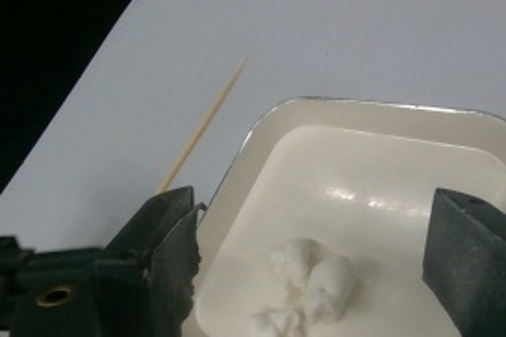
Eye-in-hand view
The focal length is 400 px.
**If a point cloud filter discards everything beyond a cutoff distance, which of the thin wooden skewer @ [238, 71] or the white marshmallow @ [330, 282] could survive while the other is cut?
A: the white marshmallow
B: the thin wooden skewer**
A

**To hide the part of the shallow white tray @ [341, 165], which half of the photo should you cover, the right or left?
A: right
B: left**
A

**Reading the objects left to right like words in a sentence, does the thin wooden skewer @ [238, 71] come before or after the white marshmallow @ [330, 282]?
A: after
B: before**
B

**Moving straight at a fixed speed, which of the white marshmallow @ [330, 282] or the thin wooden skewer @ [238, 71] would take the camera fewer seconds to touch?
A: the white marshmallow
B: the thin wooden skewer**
A

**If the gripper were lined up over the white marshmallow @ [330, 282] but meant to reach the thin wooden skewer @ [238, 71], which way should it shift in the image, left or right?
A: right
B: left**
B

